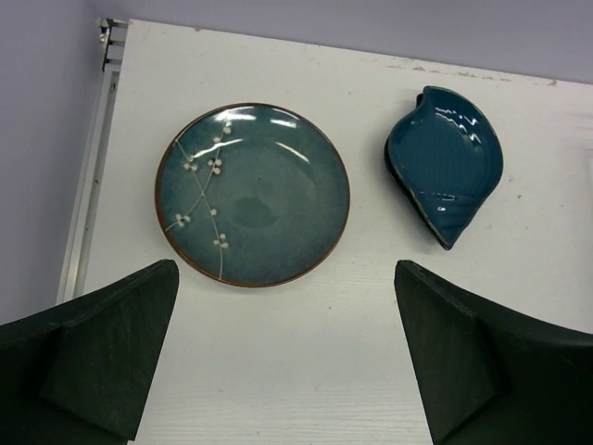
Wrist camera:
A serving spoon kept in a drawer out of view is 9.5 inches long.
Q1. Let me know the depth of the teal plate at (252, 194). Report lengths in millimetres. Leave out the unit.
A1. 423

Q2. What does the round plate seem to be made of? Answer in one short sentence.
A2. It seems to be made of glazed ceramic.

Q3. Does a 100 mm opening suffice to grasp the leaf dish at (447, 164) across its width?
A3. Nope

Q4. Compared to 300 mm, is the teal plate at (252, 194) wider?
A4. Nope

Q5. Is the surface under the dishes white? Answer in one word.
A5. Yes

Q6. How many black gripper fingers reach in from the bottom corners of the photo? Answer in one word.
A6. Two

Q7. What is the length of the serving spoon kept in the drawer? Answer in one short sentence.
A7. The serving spoon is 9.5 inches long.

